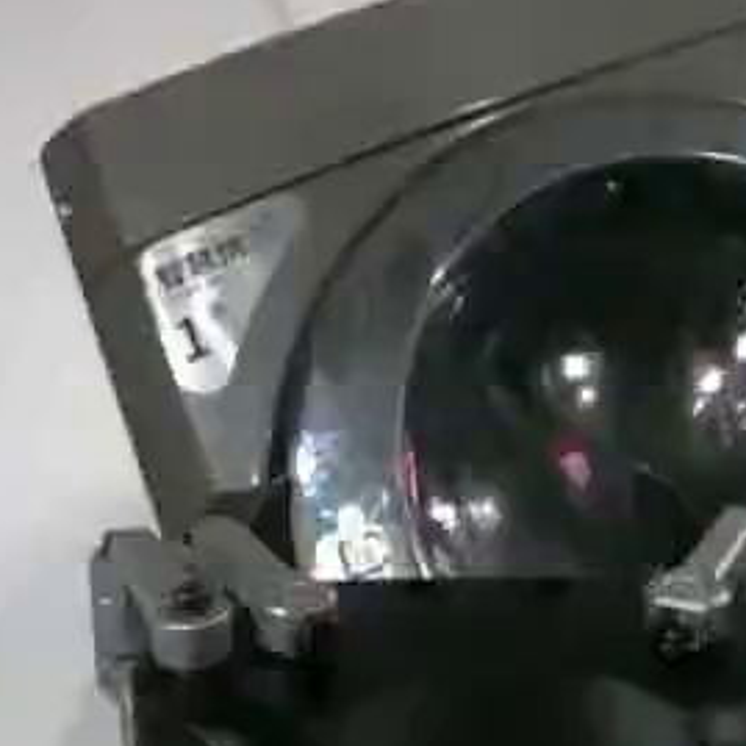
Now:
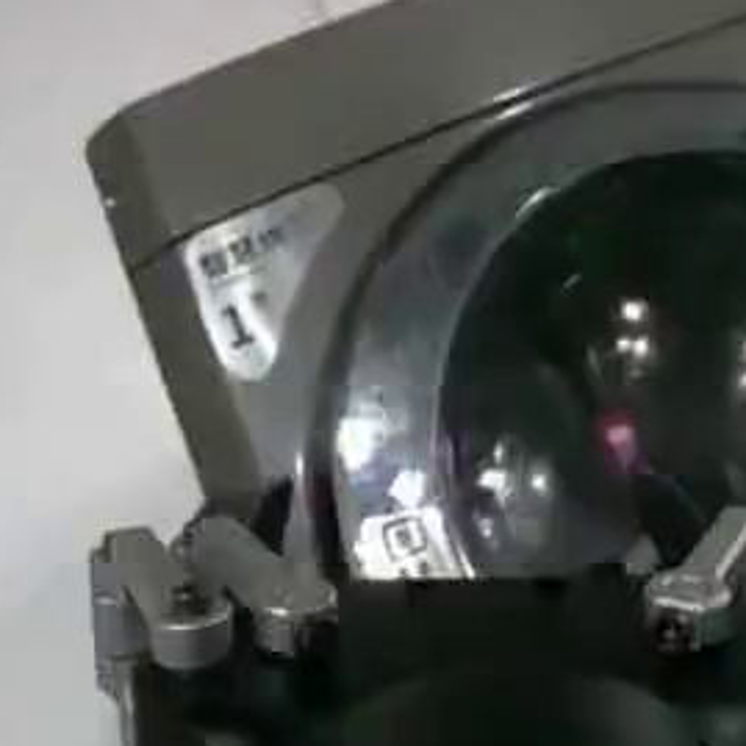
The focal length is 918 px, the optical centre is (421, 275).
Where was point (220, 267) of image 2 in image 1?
[177, 278]
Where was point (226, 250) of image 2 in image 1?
[183, 261]
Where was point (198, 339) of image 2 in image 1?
[152, 352]
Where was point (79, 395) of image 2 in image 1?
[35, 412]
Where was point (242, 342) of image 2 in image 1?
[198, 355]
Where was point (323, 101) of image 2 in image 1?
[286, 111]
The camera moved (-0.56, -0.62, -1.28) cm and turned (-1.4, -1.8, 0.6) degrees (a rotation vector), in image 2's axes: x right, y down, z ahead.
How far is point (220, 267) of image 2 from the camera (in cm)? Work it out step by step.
Match in image 1: (177, 278)
Lens distortion: small
Without the rotation = (177, 278) rotated by (1.4, 1.8, -0.6) degrees = (208, 258)
Parallax in x = 208 − 220 = -12 px
Pixels from centre = 208 − 421 = -213 px
Depth = (focal length × move right − pixels from centre × move ahead) ÷ parallax = (918 × (-0.56) − (-213) × (-1.28)) ÷ (-12) = (-514.08 − 272.64) ÷ (-12) = -786.72 ÷ (-12) = 65.6 cm
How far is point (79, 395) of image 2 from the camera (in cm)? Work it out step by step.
Match in image 1: (35, 412)
Lens distortion: small
Without the rotation = (35, 412) rotated by (1.4, 1.8, -0.6) degrees = (71, 391)
Parallax in x = 71 − 79 = -8 px, too small to triangulate
Depth by eye ≈ 128.4 cm
